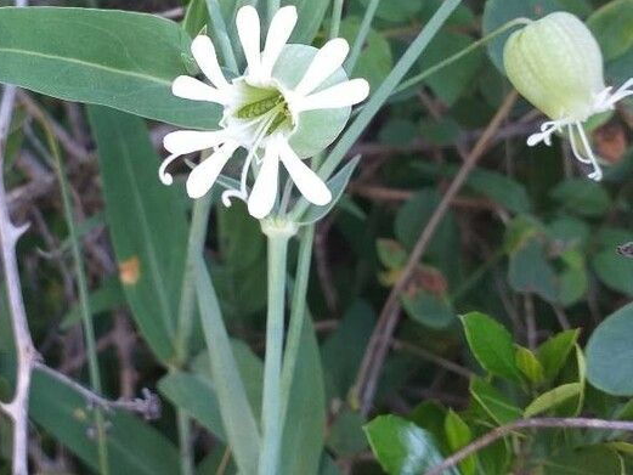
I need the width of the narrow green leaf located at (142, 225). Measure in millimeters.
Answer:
14 millimeters
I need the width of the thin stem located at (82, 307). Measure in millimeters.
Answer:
2 millimeters
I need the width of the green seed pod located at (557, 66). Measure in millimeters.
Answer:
14 millimeters
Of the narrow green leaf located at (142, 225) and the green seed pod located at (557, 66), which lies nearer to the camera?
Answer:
the green seed pod
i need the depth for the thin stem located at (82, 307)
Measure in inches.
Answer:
10.4 inches
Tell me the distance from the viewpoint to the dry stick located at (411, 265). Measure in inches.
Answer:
10.8 inches
